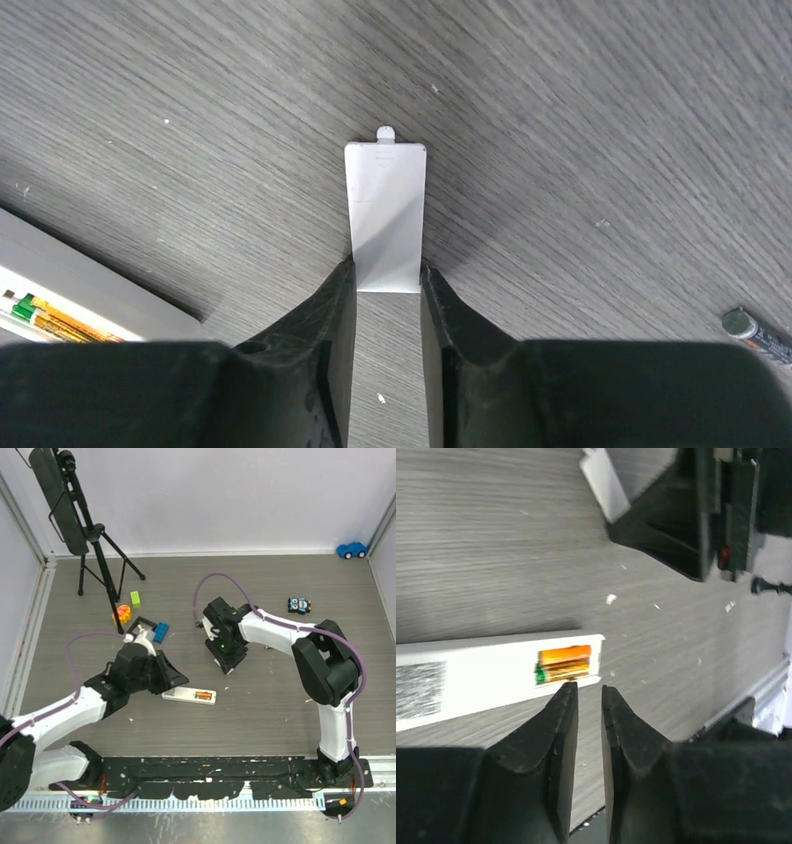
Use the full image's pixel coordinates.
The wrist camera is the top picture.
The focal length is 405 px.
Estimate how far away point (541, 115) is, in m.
0.11
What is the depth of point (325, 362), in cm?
7.5
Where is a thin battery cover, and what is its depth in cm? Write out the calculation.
Pixel: (385, 200)
Endpoints: (348, 209), (423, 210)
Apparent size = √((423 − 348)² + (210 − 209)²) = 75 px
Real size ≈ 2.4 cm
Depth = focal length × real size / apparent size = 405 × 2.4 / 75 = 13.0 cm
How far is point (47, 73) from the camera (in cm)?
11.0
